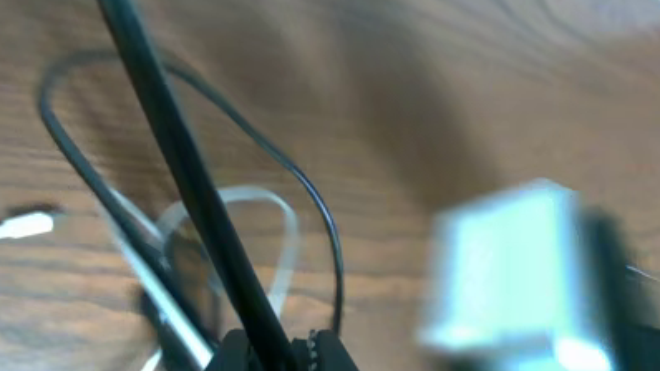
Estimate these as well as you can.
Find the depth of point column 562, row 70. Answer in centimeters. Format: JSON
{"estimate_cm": 56.3}

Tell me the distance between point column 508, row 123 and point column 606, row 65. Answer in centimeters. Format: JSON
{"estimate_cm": 21.4}

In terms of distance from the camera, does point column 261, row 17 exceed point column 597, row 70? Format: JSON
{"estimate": false}

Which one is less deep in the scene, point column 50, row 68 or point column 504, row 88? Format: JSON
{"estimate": "point column 50, row 68"}

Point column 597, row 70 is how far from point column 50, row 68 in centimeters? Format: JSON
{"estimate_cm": 56.3}

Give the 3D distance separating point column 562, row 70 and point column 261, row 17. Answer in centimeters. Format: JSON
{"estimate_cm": 35.9}

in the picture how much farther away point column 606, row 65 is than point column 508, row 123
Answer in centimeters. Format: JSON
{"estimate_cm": 13.1}

